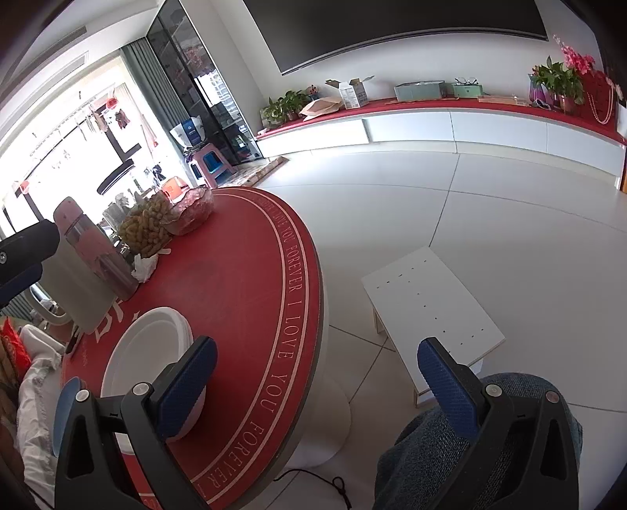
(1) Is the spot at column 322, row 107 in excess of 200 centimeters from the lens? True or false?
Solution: false
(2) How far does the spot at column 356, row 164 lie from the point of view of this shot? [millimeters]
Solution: 1383 millimeters
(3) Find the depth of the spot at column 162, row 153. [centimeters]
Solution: 286.6 centimeters
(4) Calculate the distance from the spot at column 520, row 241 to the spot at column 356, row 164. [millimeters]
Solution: 1058 millimeters
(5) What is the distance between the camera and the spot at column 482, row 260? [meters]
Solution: 0.616 meters
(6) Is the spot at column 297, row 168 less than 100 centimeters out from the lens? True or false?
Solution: false
